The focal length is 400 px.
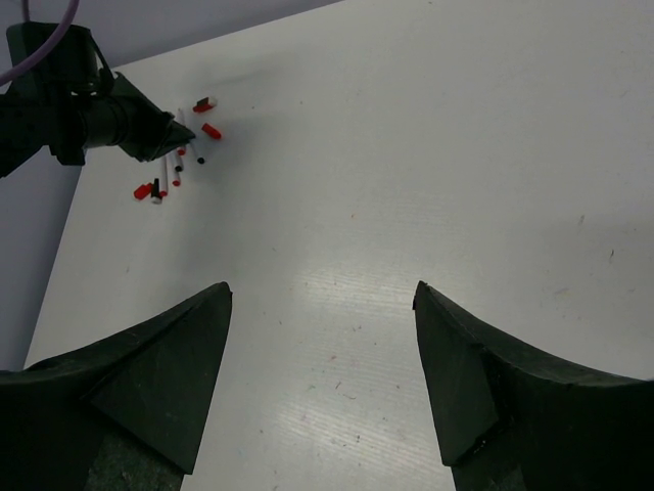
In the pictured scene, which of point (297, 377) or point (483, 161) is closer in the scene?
point (483, 161)

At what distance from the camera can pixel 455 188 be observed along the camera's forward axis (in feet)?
1.289

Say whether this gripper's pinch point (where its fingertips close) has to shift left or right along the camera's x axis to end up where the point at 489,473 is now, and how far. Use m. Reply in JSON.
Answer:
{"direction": "right", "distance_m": 0.035}

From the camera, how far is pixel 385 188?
430 millimetres

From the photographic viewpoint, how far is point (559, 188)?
0.347m

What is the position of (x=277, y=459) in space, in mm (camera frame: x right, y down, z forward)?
(-60, 225, 414)

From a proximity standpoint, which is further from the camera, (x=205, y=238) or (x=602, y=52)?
(x=205, y=238)

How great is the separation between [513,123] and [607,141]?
0.263 feet

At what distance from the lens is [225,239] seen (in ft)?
1.725

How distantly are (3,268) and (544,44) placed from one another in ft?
2.806

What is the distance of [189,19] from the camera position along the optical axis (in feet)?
2.072

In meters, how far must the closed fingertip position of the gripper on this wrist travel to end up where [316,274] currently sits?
0.298

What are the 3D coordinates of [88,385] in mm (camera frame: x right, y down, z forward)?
(-41, 23, 65)

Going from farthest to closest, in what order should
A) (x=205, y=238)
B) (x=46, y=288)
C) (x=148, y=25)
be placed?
(x=46, y=288)
(x=148, y=25)
(x=205, y=238)

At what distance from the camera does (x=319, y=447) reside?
396mm

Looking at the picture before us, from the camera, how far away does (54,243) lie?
29.24 inches

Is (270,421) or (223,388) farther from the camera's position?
(223,388)

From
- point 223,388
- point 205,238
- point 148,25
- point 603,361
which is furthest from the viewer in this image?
point 148,25

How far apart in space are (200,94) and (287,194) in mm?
268

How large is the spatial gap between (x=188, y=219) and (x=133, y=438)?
524 mm

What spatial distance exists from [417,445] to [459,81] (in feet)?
1.178

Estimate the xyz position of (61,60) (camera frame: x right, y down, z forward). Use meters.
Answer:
(-0.266, -0.177, 0.386)

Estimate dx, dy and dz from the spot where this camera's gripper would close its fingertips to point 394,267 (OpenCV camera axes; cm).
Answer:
(6.5, 0.6, 25.4)

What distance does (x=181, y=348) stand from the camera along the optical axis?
0.102 metres

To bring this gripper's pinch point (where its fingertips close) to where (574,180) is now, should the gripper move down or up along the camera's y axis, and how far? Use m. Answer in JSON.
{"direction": "up", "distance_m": 0.072}

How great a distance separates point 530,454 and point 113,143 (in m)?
0.524

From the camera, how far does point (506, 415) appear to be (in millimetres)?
67
